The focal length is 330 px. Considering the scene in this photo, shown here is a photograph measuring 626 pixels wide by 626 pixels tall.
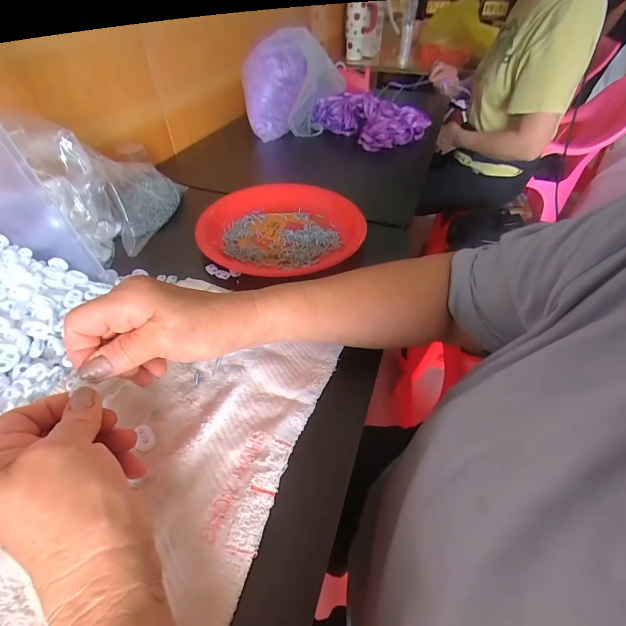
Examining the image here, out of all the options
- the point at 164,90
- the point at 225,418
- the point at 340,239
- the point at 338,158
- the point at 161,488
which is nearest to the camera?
the point at 161,488

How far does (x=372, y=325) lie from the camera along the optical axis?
0.303 metres

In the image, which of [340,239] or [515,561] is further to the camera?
[340,239]

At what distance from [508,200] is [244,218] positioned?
1.009 metres

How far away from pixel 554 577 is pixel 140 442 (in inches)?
10.65

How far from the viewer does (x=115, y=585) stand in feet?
0.495

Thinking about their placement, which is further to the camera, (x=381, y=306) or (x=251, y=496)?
(x=381, y=306)

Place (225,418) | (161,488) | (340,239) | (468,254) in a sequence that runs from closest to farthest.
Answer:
(161,488) → (225,418) → (468,254) → (340,239)

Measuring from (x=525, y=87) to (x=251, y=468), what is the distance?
44.37 inches

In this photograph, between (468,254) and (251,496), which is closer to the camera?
(251,496)

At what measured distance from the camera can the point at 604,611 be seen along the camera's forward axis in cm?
13.2

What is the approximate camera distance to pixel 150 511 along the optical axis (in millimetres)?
235

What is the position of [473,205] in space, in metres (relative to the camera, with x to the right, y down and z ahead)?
(0.536, -0.357, 1.113)

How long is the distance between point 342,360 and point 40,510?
0.241 metres

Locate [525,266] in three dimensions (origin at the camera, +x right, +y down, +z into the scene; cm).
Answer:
(16.1, -3.5, 25.3)

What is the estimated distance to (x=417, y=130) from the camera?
2.553 feet

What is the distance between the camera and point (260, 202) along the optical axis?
531 mm

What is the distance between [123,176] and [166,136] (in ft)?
0.942

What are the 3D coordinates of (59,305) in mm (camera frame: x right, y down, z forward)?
(-266, -8, 350)

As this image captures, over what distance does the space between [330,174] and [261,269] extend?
24.05 inches

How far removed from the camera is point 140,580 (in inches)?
6.34

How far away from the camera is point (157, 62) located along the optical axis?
0.913 metres

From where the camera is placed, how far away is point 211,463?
0.845ft
